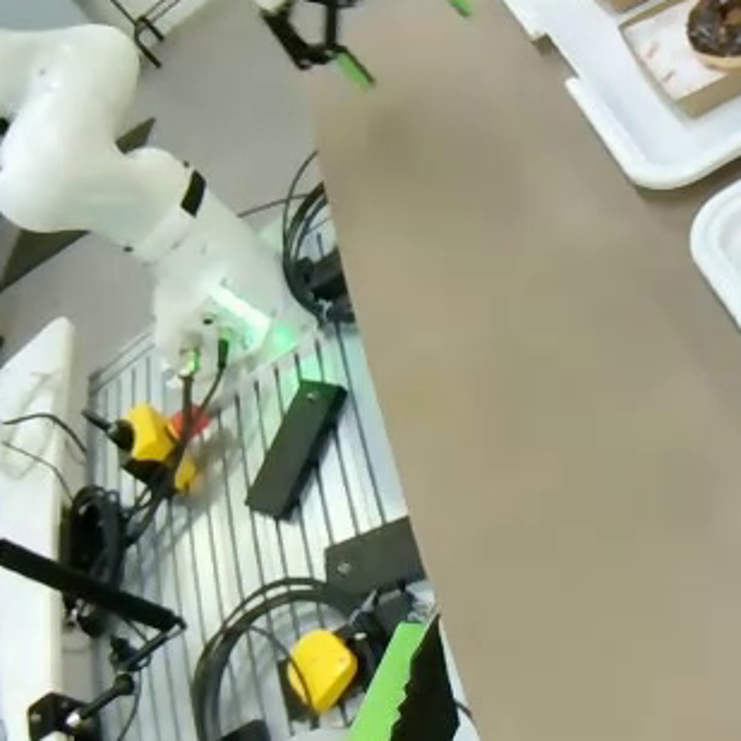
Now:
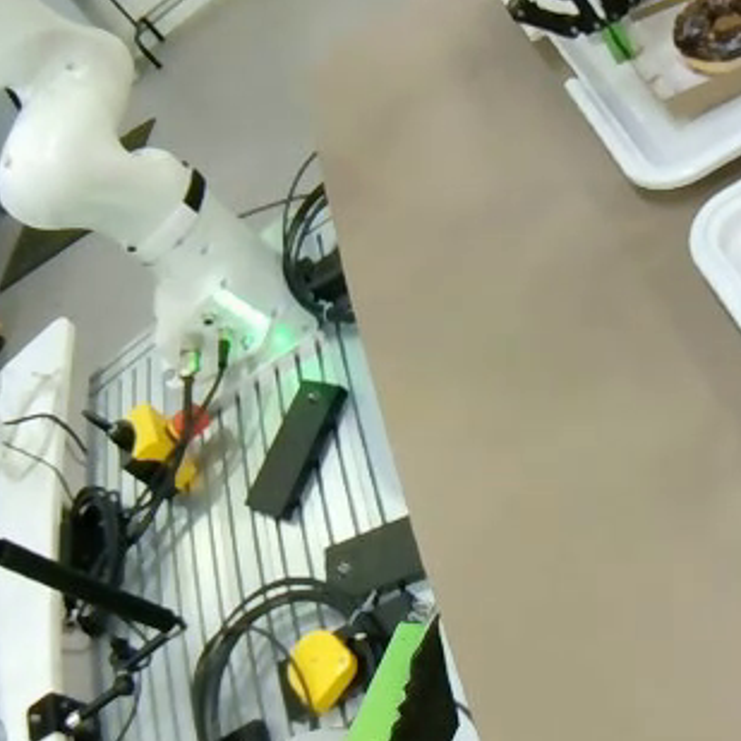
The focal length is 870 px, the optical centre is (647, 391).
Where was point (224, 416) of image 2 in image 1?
[223, 415]
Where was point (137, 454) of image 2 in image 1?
[137, 454]
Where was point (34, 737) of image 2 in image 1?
[35, 736]
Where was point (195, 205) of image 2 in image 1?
[193, 206]
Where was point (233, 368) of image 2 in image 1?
[232, 367]
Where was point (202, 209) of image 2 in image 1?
[201, 209]
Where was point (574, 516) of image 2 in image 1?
[574, 516]
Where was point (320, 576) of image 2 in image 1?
[319, 576]
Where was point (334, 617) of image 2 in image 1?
[334, 617]
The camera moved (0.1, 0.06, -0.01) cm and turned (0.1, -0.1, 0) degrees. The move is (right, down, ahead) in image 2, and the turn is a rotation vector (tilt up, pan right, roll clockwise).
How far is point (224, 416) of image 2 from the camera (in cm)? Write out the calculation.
Same point in image 1: (223, 415)
Lens distortion: too large to triangulate
Estimated depth ≈ 91.8 cm
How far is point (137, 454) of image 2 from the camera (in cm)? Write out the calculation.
Same point in image 1: (137, 454)
Lens distortion: too large to triangulate
Estimated depth ≈ 84.1 cm
